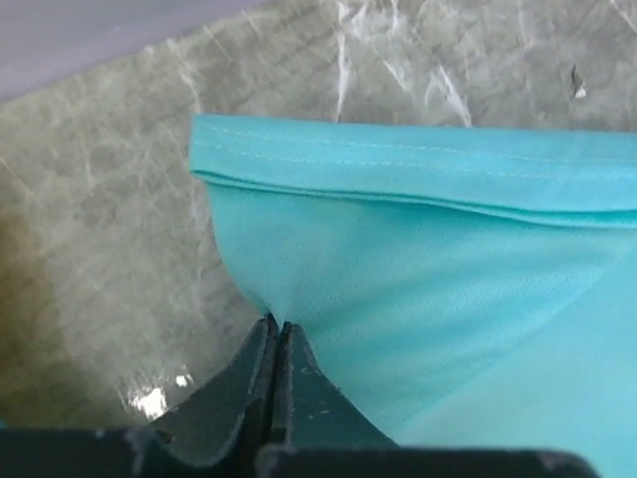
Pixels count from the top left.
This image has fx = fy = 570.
(1) What depth does the camera see pixel column 43, row 186 at (meters)? Number only.
Solution: 0.221
(2) What depth does the camera see pixel column 161, row 249 at (meters)? Number only.
Solution: 0.223
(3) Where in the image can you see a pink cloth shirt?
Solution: Not in frame.
(4) Point to a green cloth, then give the depth in meters.
Solution: column 482, row 281, 0.204 metres
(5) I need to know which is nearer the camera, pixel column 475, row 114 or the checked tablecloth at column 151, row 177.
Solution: No checked tablecloth visible.
